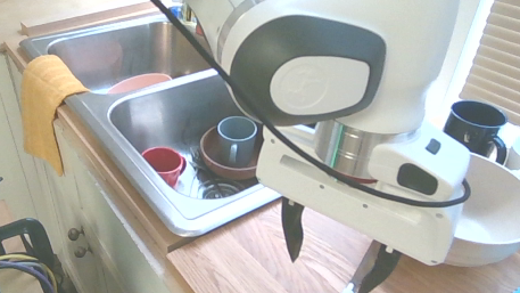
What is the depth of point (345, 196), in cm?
43.2
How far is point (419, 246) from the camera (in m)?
0.40
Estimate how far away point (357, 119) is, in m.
0.36
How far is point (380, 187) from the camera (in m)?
0.40
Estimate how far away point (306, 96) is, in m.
0.32
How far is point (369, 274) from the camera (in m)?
0.46
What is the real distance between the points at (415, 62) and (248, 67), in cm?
12.3
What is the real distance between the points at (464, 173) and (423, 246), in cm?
7.6
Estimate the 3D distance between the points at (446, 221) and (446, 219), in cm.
0.2
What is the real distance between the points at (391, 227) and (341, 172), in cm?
6.9
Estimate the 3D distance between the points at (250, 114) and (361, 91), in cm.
7.9
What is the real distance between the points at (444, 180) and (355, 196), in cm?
8.7
